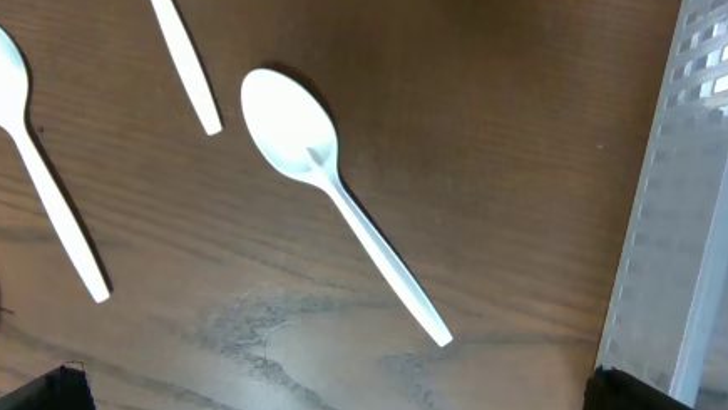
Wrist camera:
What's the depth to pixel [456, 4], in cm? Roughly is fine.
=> about 28 centimetres
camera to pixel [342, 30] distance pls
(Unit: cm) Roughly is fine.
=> about 28 centimetres
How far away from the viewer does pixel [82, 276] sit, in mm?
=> about 278 millimetres
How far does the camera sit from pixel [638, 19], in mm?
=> about 281 millimetres
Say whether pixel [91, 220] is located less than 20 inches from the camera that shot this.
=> yes
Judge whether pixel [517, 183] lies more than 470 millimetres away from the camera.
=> no
